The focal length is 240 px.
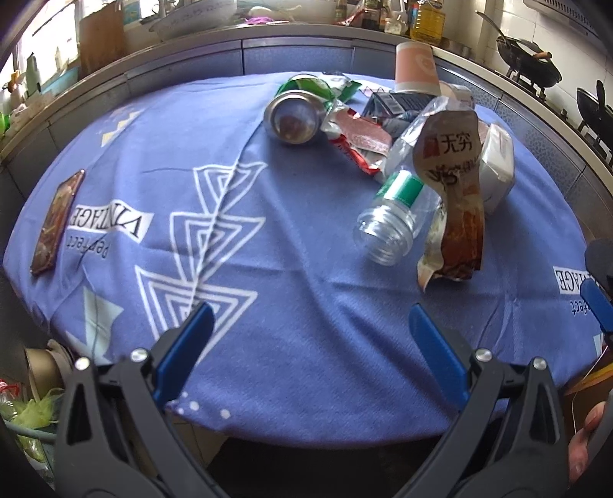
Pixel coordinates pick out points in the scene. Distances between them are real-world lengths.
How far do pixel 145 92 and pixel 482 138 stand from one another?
0.85 m

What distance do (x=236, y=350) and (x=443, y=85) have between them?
388mm

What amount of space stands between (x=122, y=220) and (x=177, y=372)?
0.18 meters

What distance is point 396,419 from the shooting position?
0.350 feet

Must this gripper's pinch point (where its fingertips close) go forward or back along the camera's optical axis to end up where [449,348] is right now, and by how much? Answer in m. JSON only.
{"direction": "back", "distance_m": 0.057}

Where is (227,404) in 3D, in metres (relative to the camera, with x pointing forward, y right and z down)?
(0.113, -0.050, 0.099)

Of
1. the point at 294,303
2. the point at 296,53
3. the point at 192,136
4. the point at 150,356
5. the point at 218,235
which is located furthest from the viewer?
the point at 296,53

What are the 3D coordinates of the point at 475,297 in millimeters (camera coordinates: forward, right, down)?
(148, 130, 43)

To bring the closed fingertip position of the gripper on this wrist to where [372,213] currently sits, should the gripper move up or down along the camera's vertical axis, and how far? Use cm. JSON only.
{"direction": "up", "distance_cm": 5.3}

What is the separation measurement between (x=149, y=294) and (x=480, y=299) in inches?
10.01

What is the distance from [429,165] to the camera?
0.418ft

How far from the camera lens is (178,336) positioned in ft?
0.26

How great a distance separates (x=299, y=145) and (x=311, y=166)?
1.48 inches

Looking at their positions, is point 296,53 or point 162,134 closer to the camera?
point 162,134

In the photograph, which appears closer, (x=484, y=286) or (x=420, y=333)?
(x=420, y=333)

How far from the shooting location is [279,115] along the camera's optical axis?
0.20m

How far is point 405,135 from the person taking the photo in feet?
0.55

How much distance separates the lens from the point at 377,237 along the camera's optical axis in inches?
5.41

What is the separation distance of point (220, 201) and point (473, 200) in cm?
20.6

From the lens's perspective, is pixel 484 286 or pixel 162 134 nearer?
pixel 484 286

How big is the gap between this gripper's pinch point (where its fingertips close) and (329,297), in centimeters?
2.4

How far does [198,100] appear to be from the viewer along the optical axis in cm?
33.4

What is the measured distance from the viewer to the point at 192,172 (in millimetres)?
214

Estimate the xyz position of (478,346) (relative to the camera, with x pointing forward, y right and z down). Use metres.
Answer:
(0.127, 0.123, 0.075)

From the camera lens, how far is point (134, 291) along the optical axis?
0.14 m

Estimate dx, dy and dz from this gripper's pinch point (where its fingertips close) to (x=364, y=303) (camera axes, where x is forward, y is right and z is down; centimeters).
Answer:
(1.8, 3.7, 0.5)

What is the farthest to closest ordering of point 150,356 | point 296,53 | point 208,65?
point 296,53, point 208,65, point 150,356
